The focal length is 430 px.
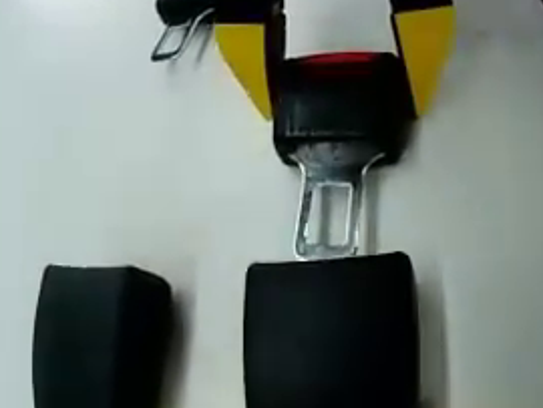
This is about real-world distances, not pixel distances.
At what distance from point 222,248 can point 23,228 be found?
12.9cm

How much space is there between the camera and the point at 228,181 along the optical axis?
17.8cm

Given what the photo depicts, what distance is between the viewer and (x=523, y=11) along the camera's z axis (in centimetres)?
17.6

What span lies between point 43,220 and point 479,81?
0.740 ft

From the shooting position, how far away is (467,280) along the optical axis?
0.428 feet

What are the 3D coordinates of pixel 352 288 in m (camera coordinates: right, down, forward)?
(0.021, 0.022, 0.110)

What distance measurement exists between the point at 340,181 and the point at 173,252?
0.239 ft

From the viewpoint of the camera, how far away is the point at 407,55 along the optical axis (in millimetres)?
139

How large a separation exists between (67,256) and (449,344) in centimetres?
17.1

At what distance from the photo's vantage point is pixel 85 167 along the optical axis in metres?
0.212

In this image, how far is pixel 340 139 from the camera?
15.0 cm

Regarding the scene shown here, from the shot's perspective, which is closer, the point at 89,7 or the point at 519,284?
the point at 519,284

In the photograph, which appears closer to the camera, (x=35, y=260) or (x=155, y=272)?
(x=155, y=272)

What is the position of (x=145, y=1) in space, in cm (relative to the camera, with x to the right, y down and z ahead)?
(-9.6, -14.8, 27.9)

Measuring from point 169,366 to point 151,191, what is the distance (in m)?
0.079

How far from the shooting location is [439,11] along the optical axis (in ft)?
0.412

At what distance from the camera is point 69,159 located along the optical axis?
22.1cm

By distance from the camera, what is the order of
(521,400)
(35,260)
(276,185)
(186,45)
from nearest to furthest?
(521,400) < (276,185) < (35,260) < (186,45)

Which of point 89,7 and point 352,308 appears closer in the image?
point 352,308

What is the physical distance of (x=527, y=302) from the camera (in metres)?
0.120

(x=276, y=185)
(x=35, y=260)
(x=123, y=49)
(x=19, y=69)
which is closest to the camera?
(x=276, y=185)

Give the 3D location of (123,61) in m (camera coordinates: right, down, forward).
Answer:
(-0.095, -0.089, 0.248)

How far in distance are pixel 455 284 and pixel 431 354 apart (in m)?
0.025
